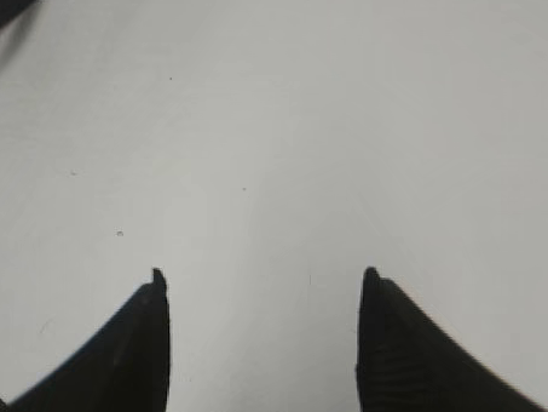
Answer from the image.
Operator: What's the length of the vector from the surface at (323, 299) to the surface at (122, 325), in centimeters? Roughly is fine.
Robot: ~27 centimeters
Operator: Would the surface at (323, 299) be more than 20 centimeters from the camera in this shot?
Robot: yes
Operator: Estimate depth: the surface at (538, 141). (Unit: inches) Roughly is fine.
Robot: ~17 inches
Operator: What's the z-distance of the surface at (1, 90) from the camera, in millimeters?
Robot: ~436 millimeters
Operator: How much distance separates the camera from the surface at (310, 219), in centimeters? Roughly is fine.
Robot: ~39 centimeters
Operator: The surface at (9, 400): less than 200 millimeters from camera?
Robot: no
